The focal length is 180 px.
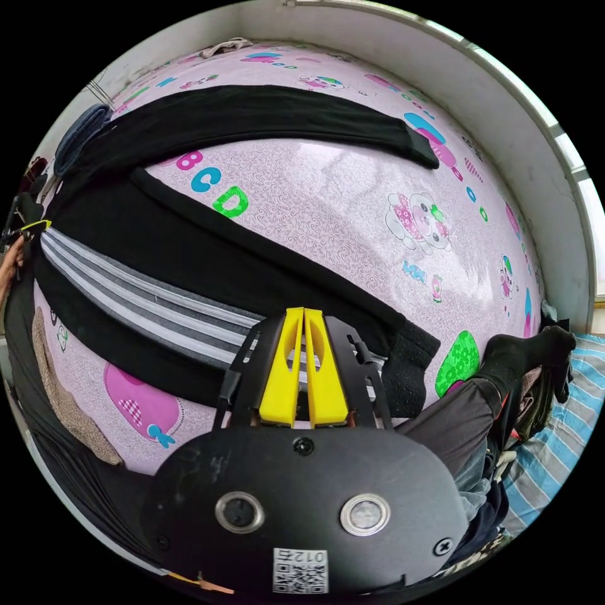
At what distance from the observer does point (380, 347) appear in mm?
200

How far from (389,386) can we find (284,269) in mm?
190

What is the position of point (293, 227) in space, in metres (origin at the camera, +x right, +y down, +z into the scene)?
(-0.011, -0.101, 0.204)

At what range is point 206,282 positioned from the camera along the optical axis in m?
0.182

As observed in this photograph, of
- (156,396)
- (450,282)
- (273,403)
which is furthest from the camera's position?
(450,282)

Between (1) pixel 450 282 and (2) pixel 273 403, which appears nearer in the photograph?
(2) pixel 273 403

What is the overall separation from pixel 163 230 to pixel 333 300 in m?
0.238

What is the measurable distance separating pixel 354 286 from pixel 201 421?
26.6 cm

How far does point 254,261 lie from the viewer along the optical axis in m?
0.192

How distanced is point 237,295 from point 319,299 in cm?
9.3

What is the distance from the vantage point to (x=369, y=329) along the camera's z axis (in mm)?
203

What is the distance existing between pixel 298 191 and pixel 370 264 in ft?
0.445

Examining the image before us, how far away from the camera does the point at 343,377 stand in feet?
0.238

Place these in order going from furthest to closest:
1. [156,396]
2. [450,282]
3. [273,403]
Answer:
1. [450,282]
2. [156,396]
3. [273,403]

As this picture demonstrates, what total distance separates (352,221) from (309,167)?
104mm

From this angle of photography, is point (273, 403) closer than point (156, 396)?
Yes

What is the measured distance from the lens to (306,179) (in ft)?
0.679

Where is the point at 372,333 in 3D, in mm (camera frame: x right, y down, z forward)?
(85, 29, 203)

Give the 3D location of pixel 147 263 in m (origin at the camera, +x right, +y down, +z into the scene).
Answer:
(-0.199, -0.059, 0.169)

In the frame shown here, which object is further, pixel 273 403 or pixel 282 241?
pixel 282 241

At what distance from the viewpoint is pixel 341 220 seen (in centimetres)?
21.1

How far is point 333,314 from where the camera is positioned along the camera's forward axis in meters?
0.202

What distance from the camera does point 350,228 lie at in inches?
8.35
